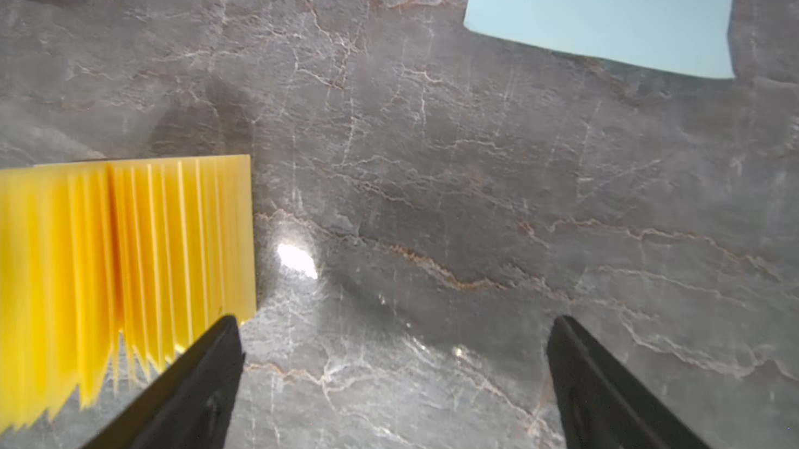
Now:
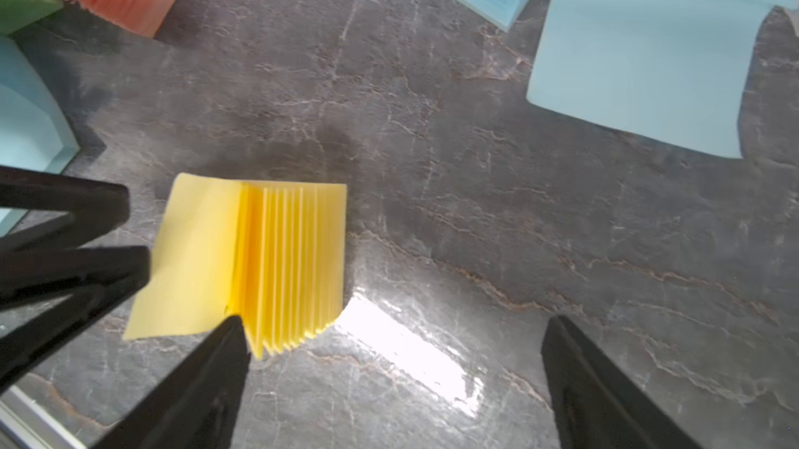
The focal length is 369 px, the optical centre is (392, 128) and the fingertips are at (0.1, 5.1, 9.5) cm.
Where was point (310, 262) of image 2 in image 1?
[207, 256]
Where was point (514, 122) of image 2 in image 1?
[451, 58]
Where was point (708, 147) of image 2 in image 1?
[693, 67]
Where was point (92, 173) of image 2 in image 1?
out of view
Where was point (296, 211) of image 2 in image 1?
[179, 193]
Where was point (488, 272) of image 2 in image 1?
[429, 247]
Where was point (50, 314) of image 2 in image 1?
out of view
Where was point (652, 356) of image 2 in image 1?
[630, 330]
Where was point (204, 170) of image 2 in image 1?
[73, 153]
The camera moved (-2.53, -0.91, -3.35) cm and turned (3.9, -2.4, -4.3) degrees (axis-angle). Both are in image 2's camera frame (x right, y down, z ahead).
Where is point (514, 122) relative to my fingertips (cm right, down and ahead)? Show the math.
Same point in image 1: (451, 58)
Lens distortion: small
Corrected for the turn = (451, 58) rotated by (-3.9, 2.4, 4.3) degrees = (470, 88)
Disparity in x = 470 - 514 = -44 px
Pixels from centre = 470 - 392 = 78 px
Depth = (focal length * move right - pixels from centre * move ahead) / disparity = (369 * (-2.53) - 78 * (-3.35)) / (-44) = (-933.57 - (-261.3)) / (-44) = -672.27 / (-44) = 15.3 cm
Right of the camera = (x - centre x) * depth / focal length = (514 - 392) * 15.3 / 369 = 5.1 cm
Down from the camera = (y - centre y) * depth / focal length = (122 - 128) * 15.3 / 369 = -0.2 cm
Offset = (right, down, depth) - fingertips = (5.1, -0.2, 15.3) - (0.1, 5.1, 9.5) = (5.0, -5.3, 5.8) cm
If I closed now, would that point be between the fingertips? no
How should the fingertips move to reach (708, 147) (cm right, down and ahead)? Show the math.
Same point in image 1: (693, 67)
Lens distortion: small, but non-square pixels can throw off triangulation
Depth by eye ~ 14.2 cm
Right of the camera = (x - centre x) * depth / focal length = (708 - 392) * 14.2 / 369 = 12.2 cm
Down from the camera = (y - centre y) * depth / focal length = (147 - 128) * 14.2 / 369 = 0.7 cm
Offset = (right, down, depth) - fingertips = (12.2, 0.7, 14.2) - (0.1, 5.1, 9.5) = (12.1, -4.4, 4.7) cm
If I closed now, would that point be between the fingertips? no
